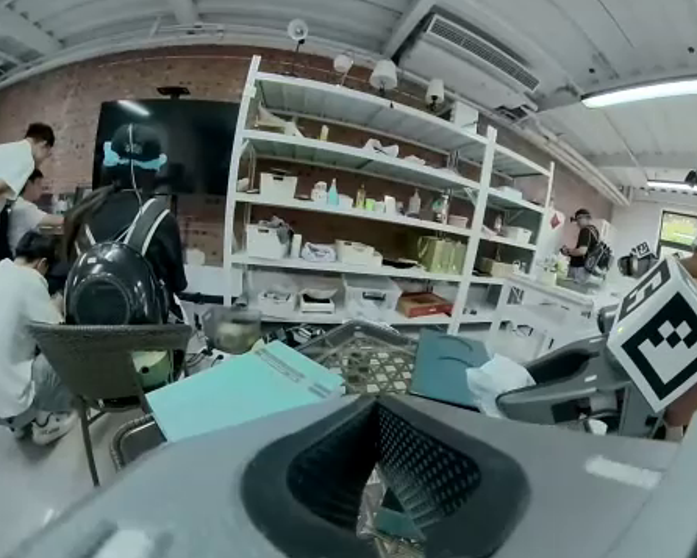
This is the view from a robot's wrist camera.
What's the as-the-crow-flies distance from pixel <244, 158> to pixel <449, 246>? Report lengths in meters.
about 1.900 m
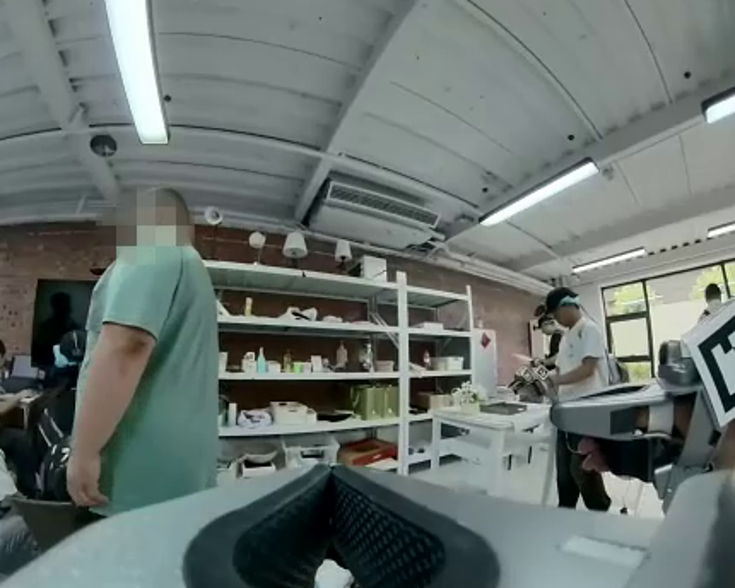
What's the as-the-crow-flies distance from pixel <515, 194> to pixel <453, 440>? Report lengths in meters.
about 2.463 m
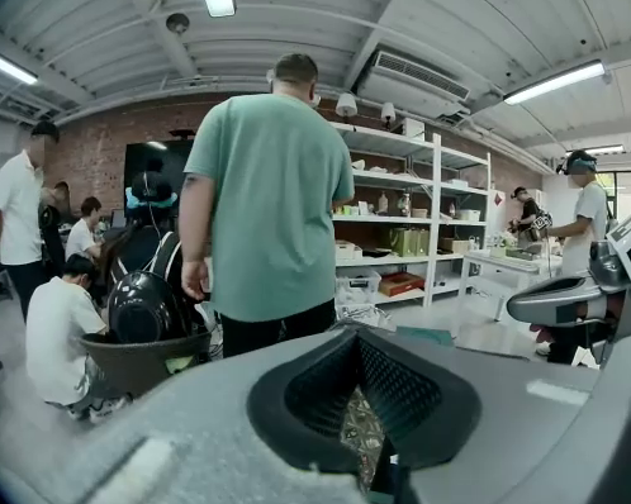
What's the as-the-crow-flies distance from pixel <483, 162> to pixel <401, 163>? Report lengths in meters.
about 1.107 m
